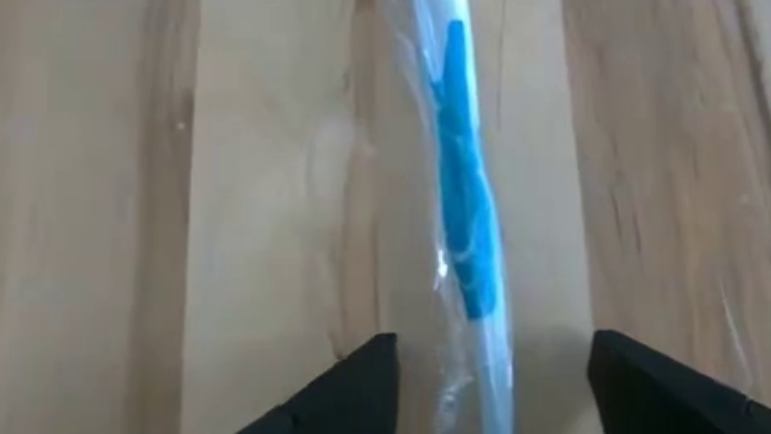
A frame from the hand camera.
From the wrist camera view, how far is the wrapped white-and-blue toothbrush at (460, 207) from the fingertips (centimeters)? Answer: Estimated at 3.0cm.
